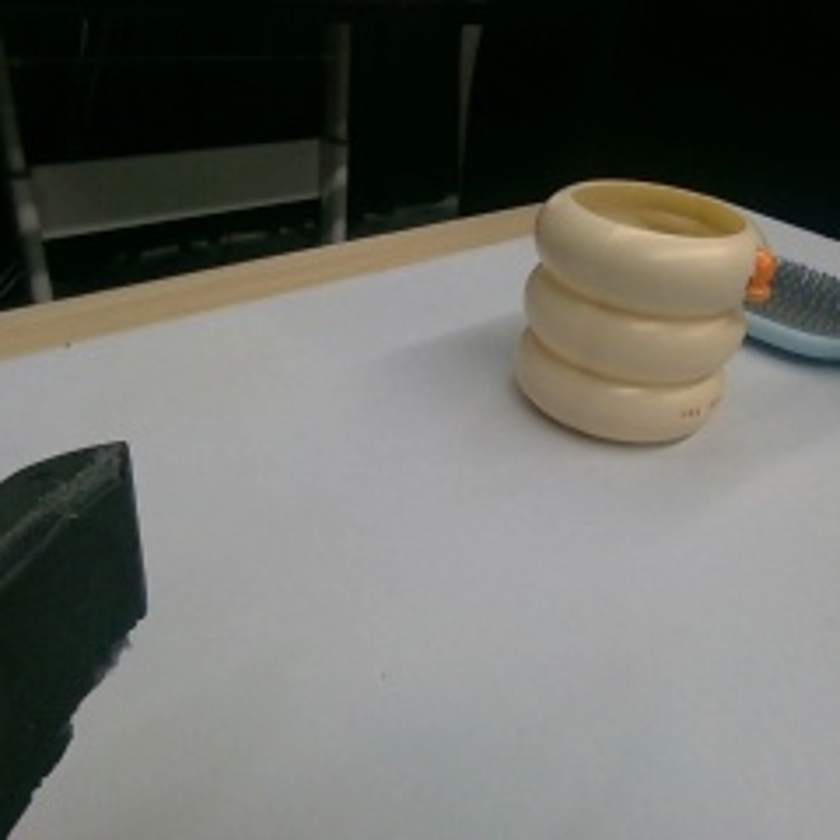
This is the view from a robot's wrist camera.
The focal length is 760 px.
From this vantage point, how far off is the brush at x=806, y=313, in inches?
~17.6 in.

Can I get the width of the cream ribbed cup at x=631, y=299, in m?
~0.096 m.

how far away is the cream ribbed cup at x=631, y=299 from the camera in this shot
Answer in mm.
~311 mm.

